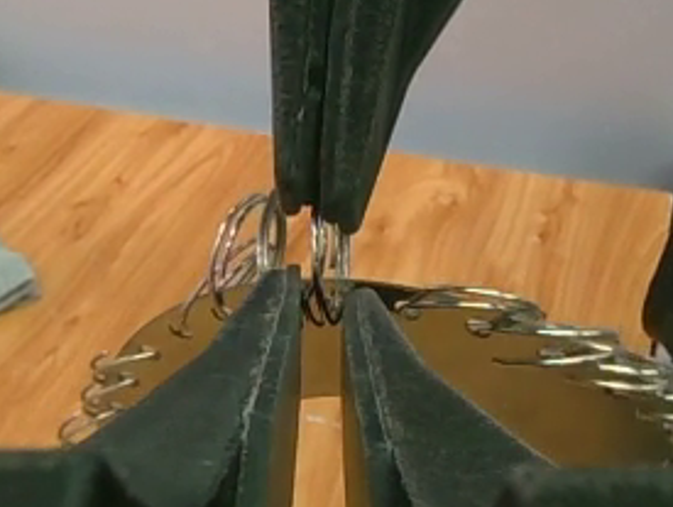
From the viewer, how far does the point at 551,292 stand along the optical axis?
0.65m

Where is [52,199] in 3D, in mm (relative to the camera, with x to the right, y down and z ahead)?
(-232, -44, 775)

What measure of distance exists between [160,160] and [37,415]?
0.29m

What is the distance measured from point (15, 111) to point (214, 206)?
26.8 centimetres

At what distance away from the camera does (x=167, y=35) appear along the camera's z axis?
89.1 cm

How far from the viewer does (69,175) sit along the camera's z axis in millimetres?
801

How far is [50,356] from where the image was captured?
62.8 cm

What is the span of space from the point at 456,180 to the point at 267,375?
26.53 inches

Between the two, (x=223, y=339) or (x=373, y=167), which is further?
(x=373, y=167)

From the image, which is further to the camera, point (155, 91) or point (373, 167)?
point (155, 91)

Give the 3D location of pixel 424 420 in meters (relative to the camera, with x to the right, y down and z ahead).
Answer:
(0.008, 0.015, 0.091)

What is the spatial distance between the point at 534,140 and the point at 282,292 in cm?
71.6

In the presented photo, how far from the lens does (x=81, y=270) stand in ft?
2.29

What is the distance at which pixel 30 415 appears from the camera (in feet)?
1.93

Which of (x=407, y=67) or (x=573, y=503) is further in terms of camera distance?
(x=407, y=67)

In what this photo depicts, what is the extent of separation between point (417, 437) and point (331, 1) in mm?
63

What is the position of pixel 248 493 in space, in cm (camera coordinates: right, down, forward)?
(-0.7, 1.9, 7.8)

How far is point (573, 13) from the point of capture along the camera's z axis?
29.19 inches

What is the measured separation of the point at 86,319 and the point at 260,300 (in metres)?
0.55

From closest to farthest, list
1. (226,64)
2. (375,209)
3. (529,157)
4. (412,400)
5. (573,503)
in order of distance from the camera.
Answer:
(573,503) < (412,400) < (375,209) < (529,157) < (226,64)

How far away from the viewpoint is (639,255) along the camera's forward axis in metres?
0.68

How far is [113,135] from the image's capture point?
2.789 ft

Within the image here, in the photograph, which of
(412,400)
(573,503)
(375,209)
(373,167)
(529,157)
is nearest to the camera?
(573,503)
